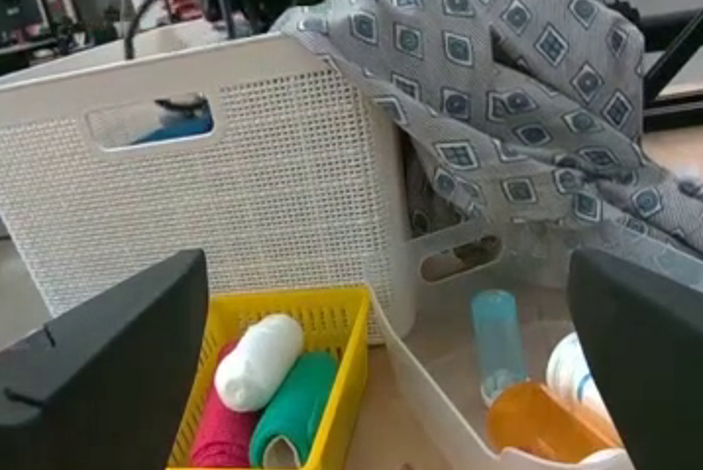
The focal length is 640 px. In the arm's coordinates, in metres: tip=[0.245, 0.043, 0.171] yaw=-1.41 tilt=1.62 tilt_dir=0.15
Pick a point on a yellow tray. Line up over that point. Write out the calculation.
Yellow tray: pixel (332, 317)
Spot straight below the gripper: below the picture
Gap right in the picture ≈ -0.046 m
Gap up in the picture ≈ 0.253 m
Picture right, in the arm's axes = (cos(yaw), sin(yaw)) = (cos(-1.41), sin(-1.41)) = (0.160, -0.987)
Picture up, in the arm's axes = (-sin(yaw), cos(yaw)) = (0.987, 0.160)
Move = gap right × picture right + gap up × picture up = -0.046 × (0.160, -0.987) + 0.253 × (0.987, 0.160) = (0.242, 0.086) m
Goal = tip + move = (0.245, 0.043) + (0.242, 0.086) = (0.487, 0.129) m
Distance to move = √(0.242² + 0.086²) = 0.257 m
Lined up to begin with (within 0.02 m)? 0.257 ≥ 0.02, so no
